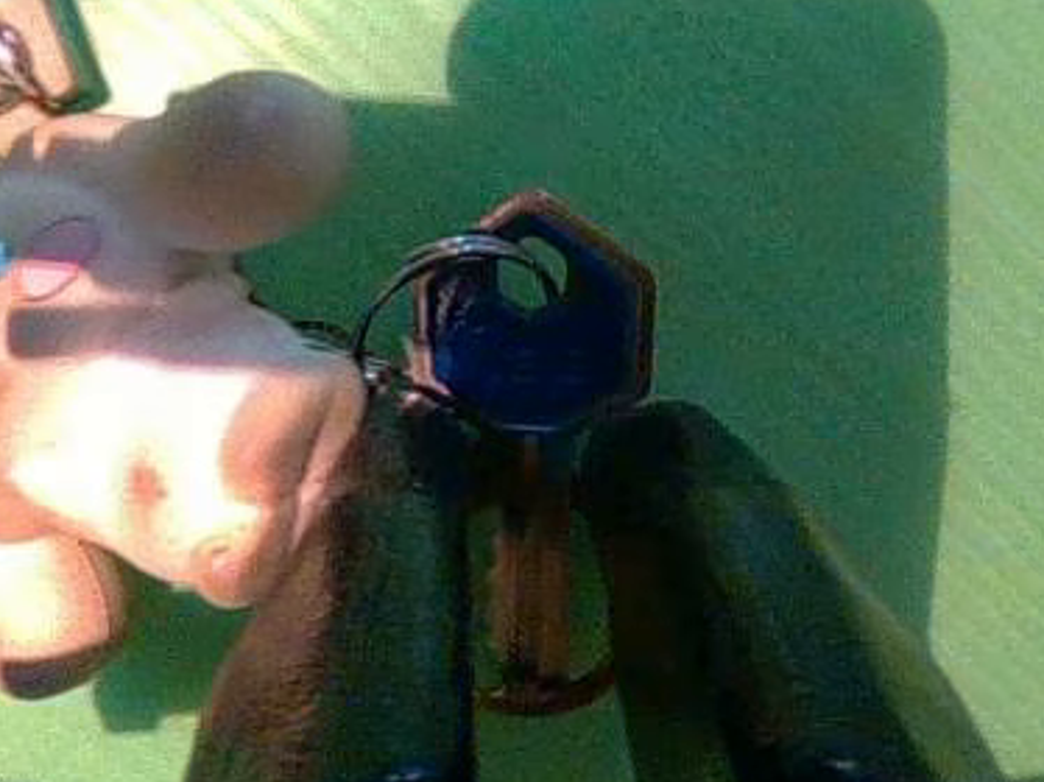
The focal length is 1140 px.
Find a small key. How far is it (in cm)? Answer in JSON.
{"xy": [537, 372], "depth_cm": 9.9}
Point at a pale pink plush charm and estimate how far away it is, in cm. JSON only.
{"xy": [96, 395], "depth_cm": 8.6}
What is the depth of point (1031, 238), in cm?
11.2
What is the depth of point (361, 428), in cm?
9.0
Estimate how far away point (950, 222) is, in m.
0.111
